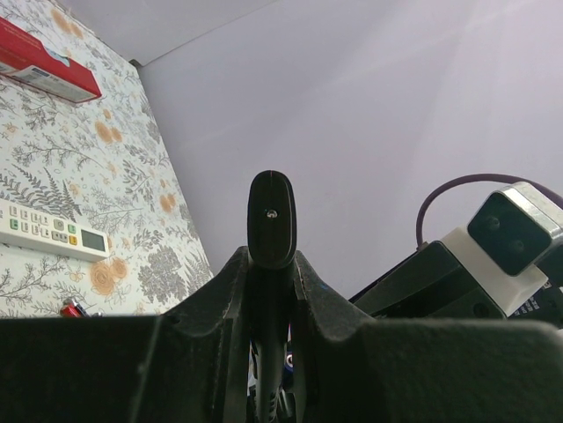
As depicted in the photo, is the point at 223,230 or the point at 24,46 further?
the point at 223,230

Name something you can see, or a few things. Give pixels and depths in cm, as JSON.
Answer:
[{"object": "white remote", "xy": [53, 231], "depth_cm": 35.6}]

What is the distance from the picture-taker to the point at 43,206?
38.3 centimetres

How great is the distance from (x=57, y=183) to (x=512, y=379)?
0.49 meters

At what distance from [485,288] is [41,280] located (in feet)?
1.27

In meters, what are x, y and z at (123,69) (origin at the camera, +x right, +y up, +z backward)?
(-0.332, 0.319, -0.751)

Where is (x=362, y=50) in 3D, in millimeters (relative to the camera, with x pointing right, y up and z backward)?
(206, 382, -800)

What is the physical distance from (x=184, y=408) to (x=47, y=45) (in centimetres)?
63.6

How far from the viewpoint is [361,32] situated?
80.1 cm

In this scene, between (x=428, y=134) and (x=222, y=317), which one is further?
(x=428, y=134)

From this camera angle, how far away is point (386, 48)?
31.13 inches

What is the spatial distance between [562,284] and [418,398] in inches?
10.73

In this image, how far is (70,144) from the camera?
1.557 feet

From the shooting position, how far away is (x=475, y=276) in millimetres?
207

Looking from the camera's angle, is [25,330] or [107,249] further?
[107,249]

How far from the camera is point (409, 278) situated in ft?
0.67

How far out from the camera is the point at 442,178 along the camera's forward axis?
2.519ft

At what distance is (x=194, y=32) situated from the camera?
2.740ft
